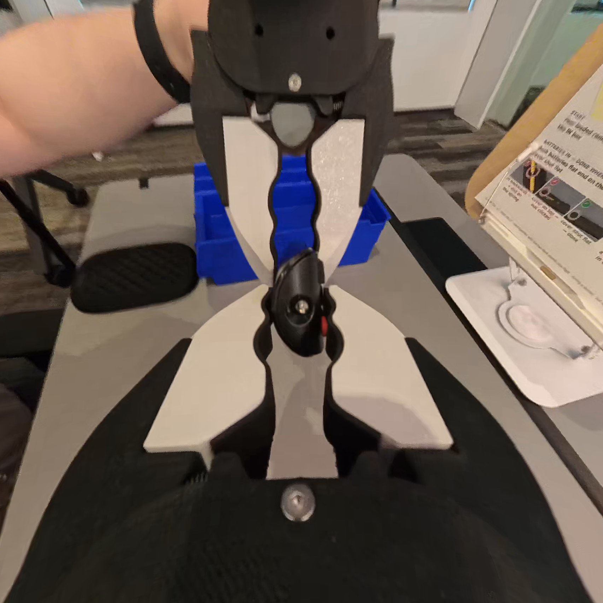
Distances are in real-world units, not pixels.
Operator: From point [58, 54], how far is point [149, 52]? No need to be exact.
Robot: 0.08 meters
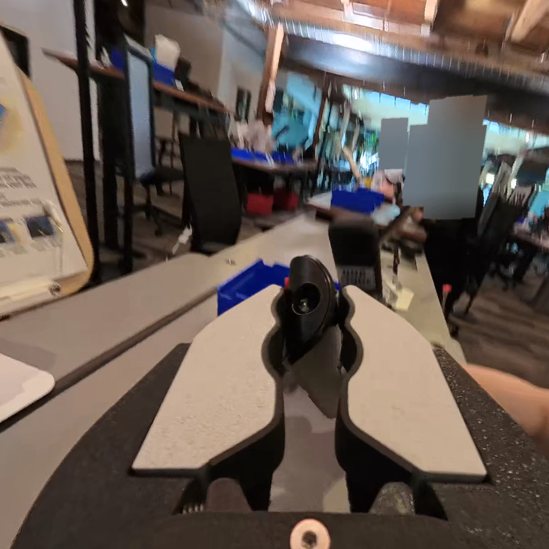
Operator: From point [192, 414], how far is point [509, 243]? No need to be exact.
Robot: 5.62 meters
